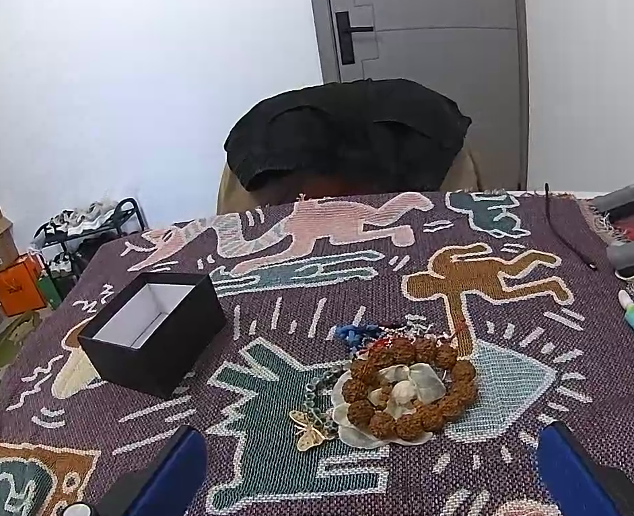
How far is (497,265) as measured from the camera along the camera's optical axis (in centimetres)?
42.8

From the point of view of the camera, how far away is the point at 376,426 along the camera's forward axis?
0.854 ft

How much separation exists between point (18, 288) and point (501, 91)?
294.8 cm

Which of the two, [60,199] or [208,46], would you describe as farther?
[60,199]

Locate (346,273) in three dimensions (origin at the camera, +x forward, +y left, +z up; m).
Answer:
(0.468, -0.034, -0.018)

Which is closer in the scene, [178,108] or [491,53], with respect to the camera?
[491,53]

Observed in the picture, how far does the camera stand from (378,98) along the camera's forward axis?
2.592ft

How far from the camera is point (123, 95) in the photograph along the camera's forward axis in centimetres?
173.0

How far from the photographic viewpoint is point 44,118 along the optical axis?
1.774m

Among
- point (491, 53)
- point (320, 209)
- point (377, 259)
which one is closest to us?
point (377, 259)

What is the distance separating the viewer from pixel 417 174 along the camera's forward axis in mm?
737

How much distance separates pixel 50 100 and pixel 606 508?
7.855 ft

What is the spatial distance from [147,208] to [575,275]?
2.031 meters

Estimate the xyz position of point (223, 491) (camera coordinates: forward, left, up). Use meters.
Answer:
(0.253, 0.070, -0.160)

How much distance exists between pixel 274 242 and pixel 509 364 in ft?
1.194

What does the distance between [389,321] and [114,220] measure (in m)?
1.823

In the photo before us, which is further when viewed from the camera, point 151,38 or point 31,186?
point 31,186

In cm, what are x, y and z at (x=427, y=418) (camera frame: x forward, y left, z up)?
(26.1, -7.5, -10.9)

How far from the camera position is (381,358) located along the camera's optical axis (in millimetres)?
297

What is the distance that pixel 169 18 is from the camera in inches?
60.88

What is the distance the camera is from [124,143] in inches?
72.98

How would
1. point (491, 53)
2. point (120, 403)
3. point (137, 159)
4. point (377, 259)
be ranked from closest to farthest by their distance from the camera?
point (120, 403)
point (377, 259)
point (491, 53)
point (137, 159)

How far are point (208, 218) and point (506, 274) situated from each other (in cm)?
45.0
